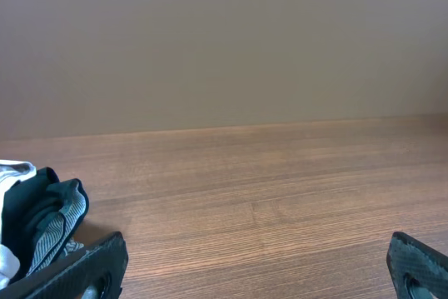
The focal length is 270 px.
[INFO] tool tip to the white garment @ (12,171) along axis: 176 mm.
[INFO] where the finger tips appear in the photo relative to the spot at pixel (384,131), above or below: Below.
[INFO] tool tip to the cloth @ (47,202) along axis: 154 mm.
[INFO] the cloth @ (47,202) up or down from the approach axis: Down.
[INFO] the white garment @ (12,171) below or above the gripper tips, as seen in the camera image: Above.
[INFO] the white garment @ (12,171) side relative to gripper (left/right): Left.
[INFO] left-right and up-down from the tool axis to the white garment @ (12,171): Left: 265 mm and down: 75 mm.
